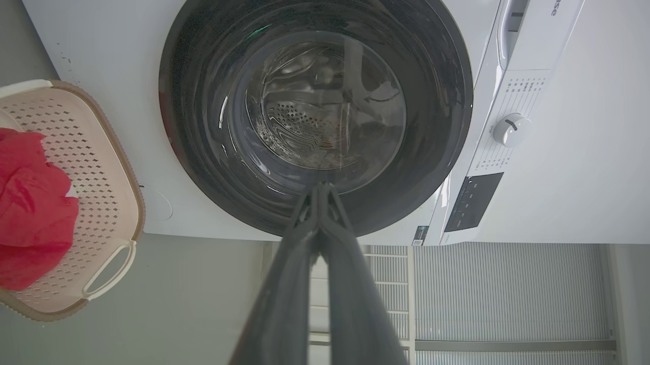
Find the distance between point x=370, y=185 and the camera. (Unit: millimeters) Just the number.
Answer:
485
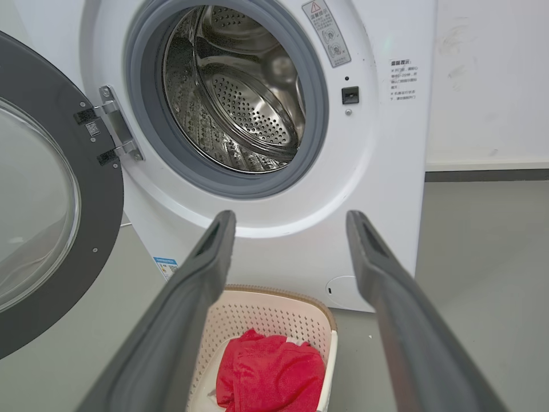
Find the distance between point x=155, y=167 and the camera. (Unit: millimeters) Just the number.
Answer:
564
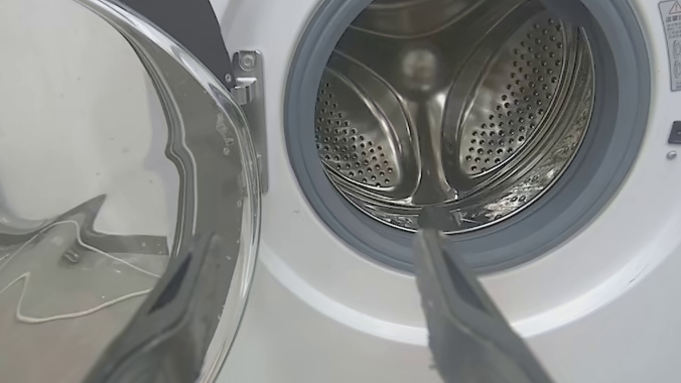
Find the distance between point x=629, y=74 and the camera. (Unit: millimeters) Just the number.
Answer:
450
